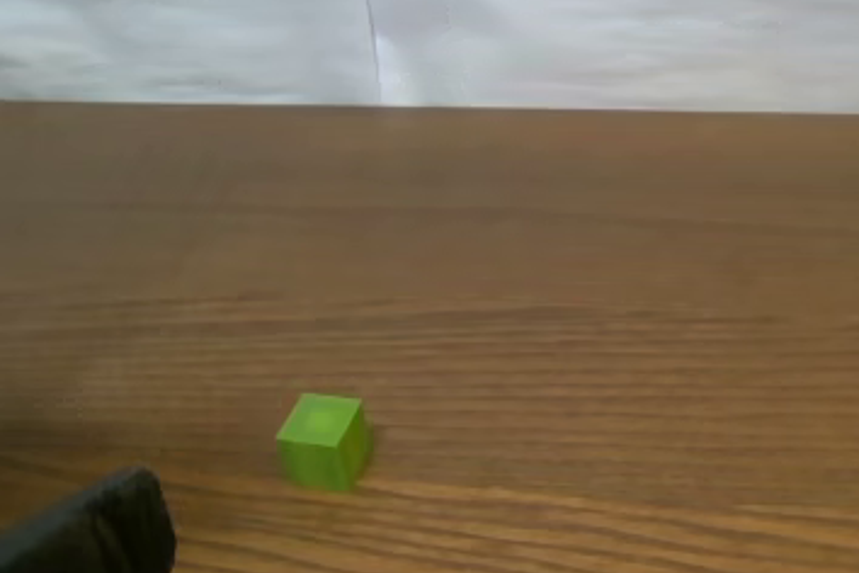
Can the hand, opened 2 cm, get around the small green cube at <323, 435>? Answer in JSON.
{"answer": false}

At what distance from the camera does the small green cube at <323, 435> appear? Measure in centimetres. Answer in JSON.
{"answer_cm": 31.5}

